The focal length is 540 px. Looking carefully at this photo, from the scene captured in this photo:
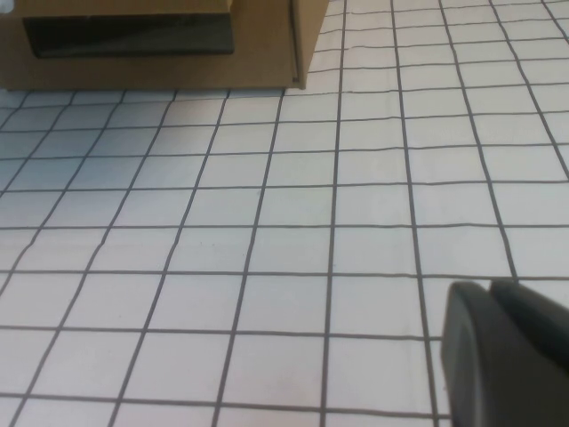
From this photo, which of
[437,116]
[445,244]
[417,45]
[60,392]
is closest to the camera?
[60,392]

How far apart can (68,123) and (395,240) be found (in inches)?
11.87

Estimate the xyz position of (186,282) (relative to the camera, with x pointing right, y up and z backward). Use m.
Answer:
(-0.052, -0.036, -0.306)

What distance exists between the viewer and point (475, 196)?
33.5cm

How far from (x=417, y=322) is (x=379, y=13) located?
1.286 feet

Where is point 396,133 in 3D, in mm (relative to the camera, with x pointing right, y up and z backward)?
(88, 63, -395)

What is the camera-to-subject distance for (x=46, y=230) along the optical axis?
355 mm

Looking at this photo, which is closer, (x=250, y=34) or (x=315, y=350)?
(x=315, y=350)

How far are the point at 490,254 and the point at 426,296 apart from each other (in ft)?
0.156

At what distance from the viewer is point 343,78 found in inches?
18.28

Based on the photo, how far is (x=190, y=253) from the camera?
0.324m

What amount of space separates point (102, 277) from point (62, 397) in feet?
0.254

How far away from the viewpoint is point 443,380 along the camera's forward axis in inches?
9.64

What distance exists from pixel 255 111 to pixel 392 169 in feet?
0.439

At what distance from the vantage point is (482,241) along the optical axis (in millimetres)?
306

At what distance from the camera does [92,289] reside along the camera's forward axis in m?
0.311

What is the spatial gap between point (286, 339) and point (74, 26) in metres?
0.334

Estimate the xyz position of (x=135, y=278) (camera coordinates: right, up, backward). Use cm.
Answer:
(-8.2, -3.5, -31.3)

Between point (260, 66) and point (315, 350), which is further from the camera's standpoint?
point (260, 66)

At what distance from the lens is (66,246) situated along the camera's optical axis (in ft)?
1.118

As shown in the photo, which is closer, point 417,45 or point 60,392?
point 60,392

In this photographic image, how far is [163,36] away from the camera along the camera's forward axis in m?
0.444

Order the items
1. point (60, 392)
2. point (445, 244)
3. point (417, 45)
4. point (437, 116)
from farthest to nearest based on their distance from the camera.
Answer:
1. point (417, 45)
2. point (437, 116)
3. point (445, 244)
4. point (60, 392)
